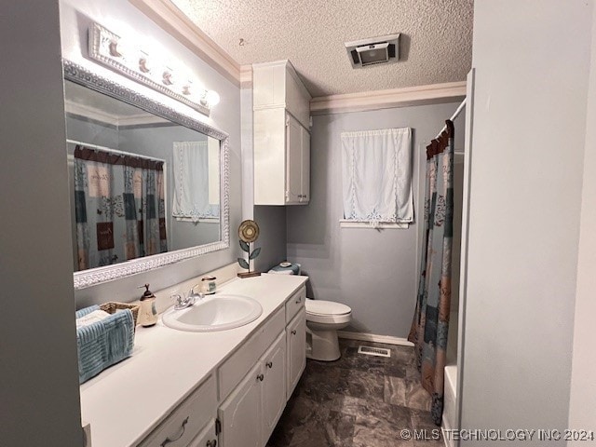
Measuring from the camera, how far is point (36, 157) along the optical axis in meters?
0.39

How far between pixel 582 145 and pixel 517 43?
394 mm

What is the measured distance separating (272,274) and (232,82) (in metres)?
1.48

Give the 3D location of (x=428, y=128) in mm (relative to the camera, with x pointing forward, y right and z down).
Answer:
(2561, 1192, -869)

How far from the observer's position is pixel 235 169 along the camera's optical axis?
2.13 m

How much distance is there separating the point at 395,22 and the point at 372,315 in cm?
238

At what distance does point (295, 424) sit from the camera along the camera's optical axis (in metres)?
1.73

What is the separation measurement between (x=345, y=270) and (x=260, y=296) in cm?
137

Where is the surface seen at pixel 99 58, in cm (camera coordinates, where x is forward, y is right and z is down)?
(112, -79, -66)

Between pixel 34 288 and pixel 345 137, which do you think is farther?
pixel 345 137

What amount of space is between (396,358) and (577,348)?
7.02ft

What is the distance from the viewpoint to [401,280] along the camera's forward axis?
2678 mm

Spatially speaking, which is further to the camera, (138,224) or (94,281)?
(138,224)

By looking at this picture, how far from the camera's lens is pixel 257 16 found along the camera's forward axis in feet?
5.07

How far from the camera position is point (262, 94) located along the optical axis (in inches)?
83.7

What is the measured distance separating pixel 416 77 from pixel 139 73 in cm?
203

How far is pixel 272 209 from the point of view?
2605 millimetres

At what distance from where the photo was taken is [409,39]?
5.82ft

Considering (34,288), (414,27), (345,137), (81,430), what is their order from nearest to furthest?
(34,288)
(81,430)
(414,27)
(345,137)

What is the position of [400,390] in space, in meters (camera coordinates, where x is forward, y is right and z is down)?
(2.05, 0.75, 1.22)

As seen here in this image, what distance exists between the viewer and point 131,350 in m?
1.03

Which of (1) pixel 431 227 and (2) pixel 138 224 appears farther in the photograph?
(1) pixel 431 227

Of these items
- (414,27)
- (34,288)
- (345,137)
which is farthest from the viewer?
(345,137)
